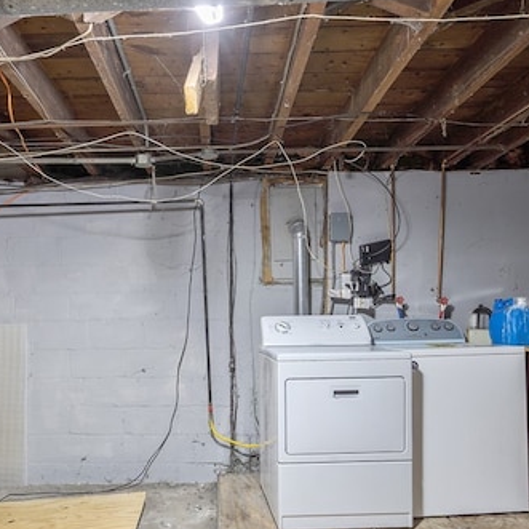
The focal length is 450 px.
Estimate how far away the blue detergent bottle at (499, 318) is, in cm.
260.4
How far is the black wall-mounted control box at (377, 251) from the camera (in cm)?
302.3
